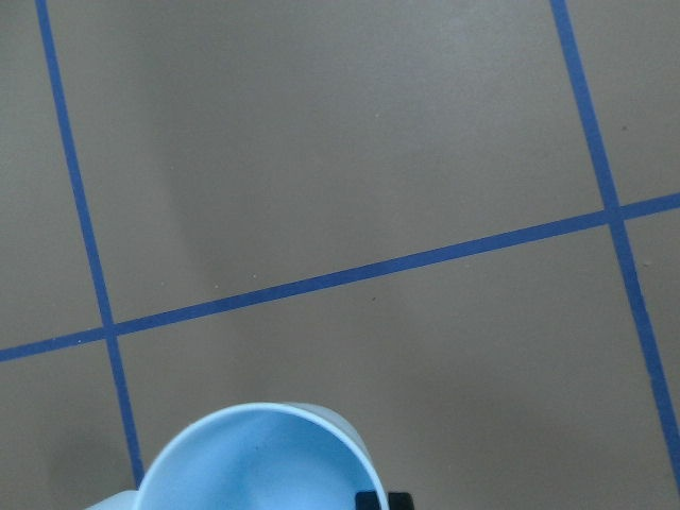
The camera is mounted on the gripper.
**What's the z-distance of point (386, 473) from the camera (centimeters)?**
36.1 cm.

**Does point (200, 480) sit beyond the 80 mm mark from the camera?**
Yes.

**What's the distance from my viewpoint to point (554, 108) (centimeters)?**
34.6 cm.

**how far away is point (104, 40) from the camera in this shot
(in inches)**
15.9 in.

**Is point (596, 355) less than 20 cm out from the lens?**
No.

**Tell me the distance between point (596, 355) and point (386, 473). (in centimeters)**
17.2 cm.

